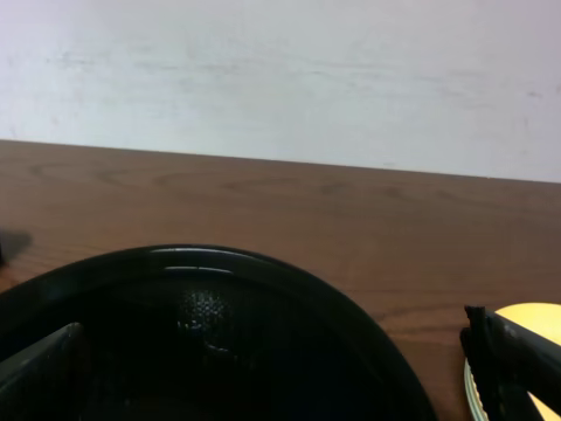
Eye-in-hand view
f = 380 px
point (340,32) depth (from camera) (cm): 51.1
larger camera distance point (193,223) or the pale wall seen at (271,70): pale wall seen at (271,70)
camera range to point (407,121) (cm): 56.1
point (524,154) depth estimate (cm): 56.9
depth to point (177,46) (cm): 54.2
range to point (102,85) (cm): 58.3
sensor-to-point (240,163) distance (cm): 60.1
